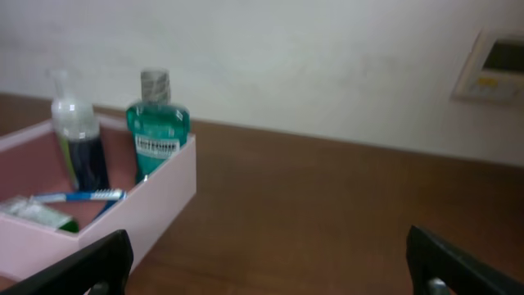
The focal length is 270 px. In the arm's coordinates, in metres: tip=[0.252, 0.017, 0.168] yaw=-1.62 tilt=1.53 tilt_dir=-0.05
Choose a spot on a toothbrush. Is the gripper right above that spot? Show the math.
Toothbrush: pixel (78, 197)
Where the gripper would land: below the picture
Gap right in the picture: about -0.223 m
Gap up in the picture: about 0.206 m
Picture right, in the arm's axes = (cos(yaw), sin(yaw)) = (cos(-1.62), sin(-1.62)) = (-0.049, -0.999)
Picture up, in the arm's axes = (-sin(yaw), cos(yaw)) = (0.999, -0.049)
Move = gap right * picture right + gap up * picture up = -0.223 * (-0.049, -0.999) + 0.206 * (0.999, -0.049) = (0.217, 0.213) m
Target = tip + move = (0.252, 0.017) + (0.217, 0.213) = (0.469, 0.230) m
Length of the move = sqrt(0.217^2 + 0.213^2) = 0.304 m
Lined up (within 0.02 m)? 0.304 >= 0.02, so no
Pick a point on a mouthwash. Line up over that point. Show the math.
Mouthwash: pixel (157, 130)
Where the gripper would land: below the picture
Gap right in the picture: about -0.120 m
Gap up in the picture: about 0.225 m
Picture right, in the arm's axes = (cos(yaw), sin(yaw)) = (cos(-1.62), sin(-1.62)) = (-0.049, -0.999)
Picture up, in the arm's axes = (-sin(yaw), cos(yaw)) = (0.999, -0.049)
Move = gap right * picture right + gap up * picture up = -0.120 * (-0.049, -0.999) + 0.225 * (0.999, -0.049) = (0.231, 0.109) m
Target = tip + move = (0.252, 0.017) + (0.231, 0.109) = (0.483, 0.126) m
Length of the move = sqrt(0.231^2 + 0.109^2) = 0.255 m
Lined up before the move (within 0.02 m)? 0.255 >= 0.02, so no
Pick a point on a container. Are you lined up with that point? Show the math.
Container: pixel (155, 197)
Where the gripper would land: below the picture
Gap right in the picture: about -0.103 m
Gap up in the picture: about 0.162 m
Picture right, in the arm's axes = (cos(yaw), sin(yaw)) = (cos(-1.62), sin(-1.62)) = (-0.049, -0.999)
Picture up, in the arm's axes = (-sin(yaw), cos(yaw)) = (0.999, -0.049)
Move = gap right * picture right + gap up * picture up = -0.103 * (-0.049, -0.999) + 0.162 * (0.999, -0.049) = (0.167, 0.095) m
Target = tip + move = (0.252, 0.017) + (0.167, 0.095) = (0.419, 0.112) m
Length of the move = sqrt(0.167^2 + 0.095^2) = 0.192 m
Lined up (within 0.02 m)? 0.192 >= 0.02, so no
